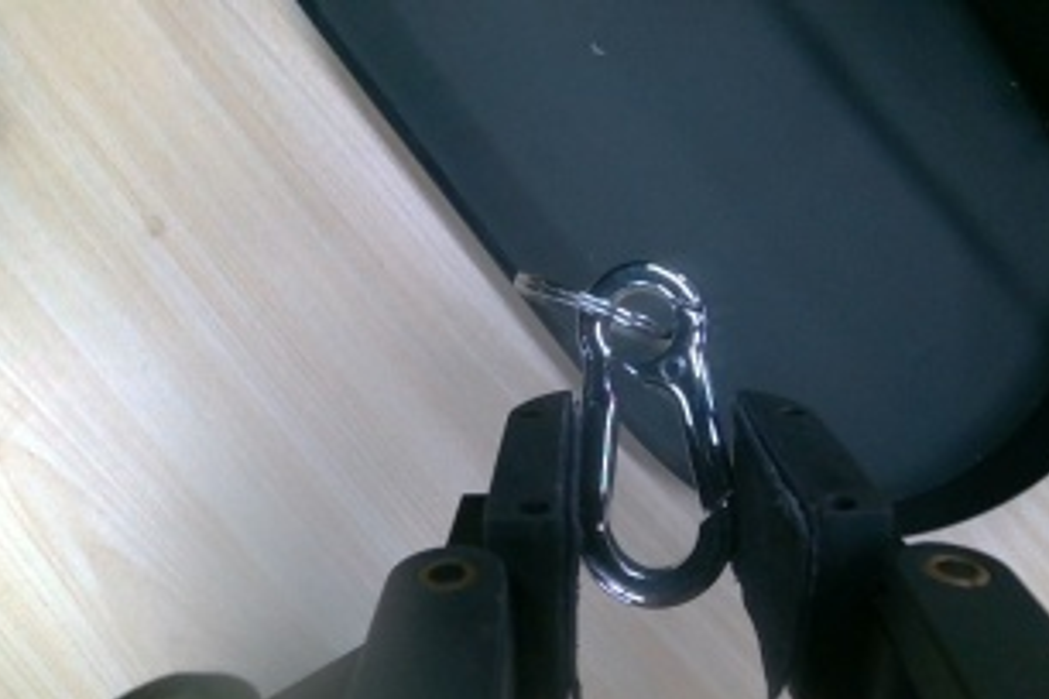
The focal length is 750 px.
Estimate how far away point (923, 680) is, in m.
0.06
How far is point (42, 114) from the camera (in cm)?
21.8
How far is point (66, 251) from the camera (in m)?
0.22
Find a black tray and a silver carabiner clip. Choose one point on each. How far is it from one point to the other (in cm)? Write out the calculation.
Black tray: pixel (879, 159), depth ~ 21.3 cm
Silver carabiner clip: pixel (673, 368), depth ~ 12.1 cm
Offset in the image plane ~ 9.6 cm
Depth offset = 21.3 - 12.1 = 9.2 cm
Total distance = sqrt(offset in the image plane**2 + depth offset**2) = sqrt(9.6**2 + 9.2**2) = 13.3 cm
